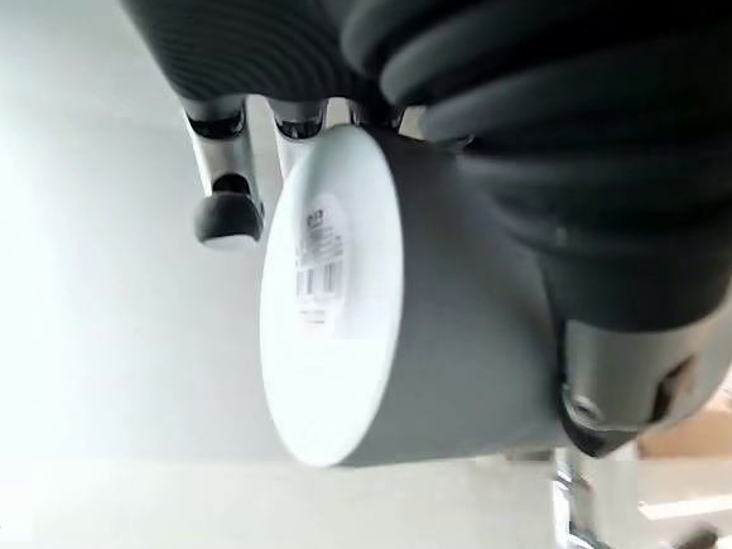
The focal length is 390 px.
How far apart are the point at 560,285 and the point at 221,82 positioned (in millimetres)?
78

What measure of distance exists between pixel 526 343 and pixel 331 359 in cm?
4.0

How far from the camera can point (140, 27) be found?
0.252ft

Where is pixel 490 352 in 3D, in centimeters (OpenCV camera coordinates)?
(2.4, 1.5, 7.6)

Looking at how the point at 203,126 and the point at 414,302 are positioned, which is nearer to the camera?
the point at 414,302

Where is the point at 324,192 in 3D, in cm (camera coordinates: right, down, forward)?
(-1.0, -1.9, 9.5)

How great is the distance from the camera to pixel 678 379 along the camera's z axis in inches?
2.75

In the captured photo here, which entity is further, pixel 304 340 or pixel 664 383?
pixel 304 340

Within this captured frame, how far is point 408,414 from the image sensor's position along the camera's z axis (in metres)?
0.07

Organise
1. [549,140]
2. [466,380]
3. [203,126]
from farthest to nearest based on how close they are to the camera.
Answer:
1. [203,126]
2. [466,380]
3. [549,140]

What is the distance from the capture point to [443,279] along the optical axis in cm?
7.1

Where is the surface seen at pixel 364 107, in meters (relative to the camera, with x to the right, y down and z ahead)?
(0.000, -0.042, 0.103)

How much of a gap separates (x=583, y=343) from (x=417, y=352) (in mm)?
31

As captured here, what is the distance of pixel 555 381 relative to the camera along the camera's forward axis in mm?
85

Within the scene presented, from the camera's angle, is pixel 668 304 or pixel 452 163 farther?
pixel 452 163

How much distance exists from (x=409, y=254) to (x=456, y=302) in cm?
1.3

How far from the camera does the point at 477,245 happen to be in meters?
0.07

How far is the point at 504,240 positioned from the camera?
0.08 metres

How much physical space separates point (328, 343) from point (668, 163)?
2.51 inches

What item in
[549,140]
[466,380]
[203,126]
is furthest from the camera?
[203,126]

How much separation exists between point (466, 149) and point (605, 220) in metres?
0.02

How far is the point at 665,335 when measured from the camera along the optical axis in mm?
64

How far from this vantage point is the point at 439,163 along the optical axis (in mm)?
80
